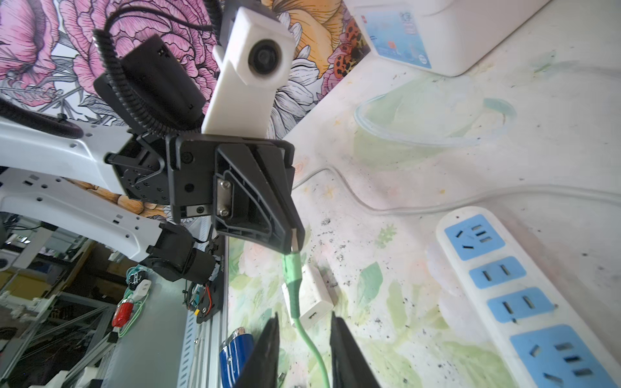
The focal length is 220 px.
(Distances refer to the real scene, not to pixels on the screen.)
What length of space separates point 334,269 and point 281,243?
202mm

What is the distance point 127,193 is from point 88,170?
0.042 m

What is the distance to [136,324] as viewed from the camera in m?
0.636

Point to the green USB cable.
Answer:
(292,285)

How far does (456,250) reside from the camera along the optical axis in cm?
20.8

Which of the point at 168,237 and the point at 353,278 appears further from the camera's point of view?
the point at 168,237

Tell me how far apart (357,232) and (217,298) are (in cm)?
31.5

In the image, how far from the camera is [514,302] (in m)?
0.167

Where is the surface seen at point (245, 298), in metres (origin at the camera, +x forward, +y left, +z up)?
(0.402, 0.110, -0.165)

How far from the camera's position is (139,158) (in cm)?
23.8

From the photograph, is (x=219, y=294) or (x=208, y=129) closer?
(x=208, y=129)

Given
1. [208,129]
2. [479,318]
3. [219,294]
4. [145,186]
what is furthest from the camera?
[219,294]

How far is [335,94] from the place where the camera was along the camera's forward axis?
1.944 ft

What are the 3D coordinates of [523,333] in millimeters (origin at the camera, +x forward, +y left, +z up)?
(157, -158, -88)

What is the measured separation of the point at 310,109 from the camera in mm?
657

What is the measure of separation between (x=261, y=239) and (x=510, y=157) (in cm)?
28.8

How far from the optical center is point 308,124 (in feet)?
1.985

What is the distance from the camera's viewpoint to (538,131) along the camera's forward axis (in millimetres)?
240
